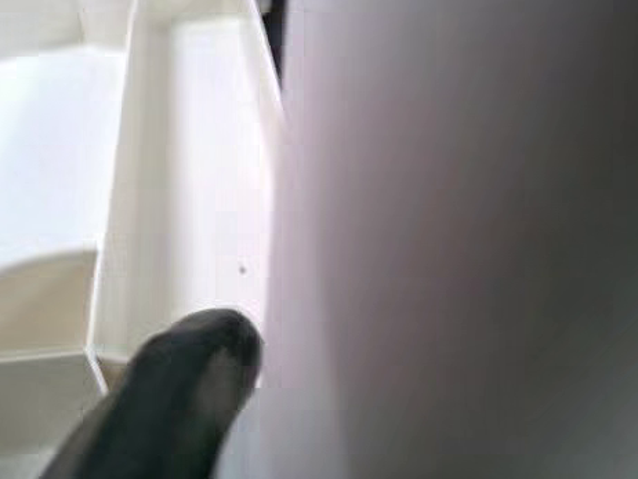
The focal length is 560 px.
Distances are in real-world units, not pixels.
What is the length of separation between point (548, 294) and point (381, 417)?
22 mm

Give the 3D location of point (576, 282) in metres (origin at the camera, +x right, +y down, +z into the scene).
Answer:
(0.024, 0.004, 0.050)

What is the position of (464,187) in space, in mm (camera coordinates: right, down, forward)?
(13, -5, 50)

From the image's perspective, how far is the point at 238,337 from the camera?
0.082 metres

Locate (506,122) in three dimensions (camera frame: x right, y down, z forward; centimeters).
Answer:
(1.6, -1.0, 4.7)

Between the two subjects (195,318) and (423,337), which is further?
(195,318)

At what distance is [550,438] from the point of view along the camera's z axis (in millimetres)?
59

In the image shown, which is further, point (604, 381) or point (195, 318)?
point (195, 318)

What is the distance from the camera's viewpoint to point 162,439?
6.2 centimetres

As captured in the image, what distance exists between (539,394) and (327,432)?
0.023 metres

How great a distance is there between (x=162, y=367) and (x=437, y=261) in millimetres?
38

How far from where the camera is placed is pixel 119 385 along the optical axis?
0.070m

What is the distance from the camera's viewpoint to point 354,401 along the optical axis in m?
0.060

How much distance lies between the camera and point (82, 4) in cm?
24.5

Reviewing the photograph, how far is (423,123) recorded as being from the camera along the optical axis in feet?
0.163

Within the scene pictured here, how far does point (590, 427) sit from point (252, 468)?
3.8 cm

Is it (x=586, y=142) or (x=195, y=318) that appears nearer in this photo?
(x=586, y=142)

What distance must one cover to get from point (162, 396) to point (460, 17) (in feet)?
0.169

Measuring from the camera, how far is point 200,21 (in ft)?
0.871

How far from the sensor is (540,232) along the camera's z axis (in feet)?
0.160
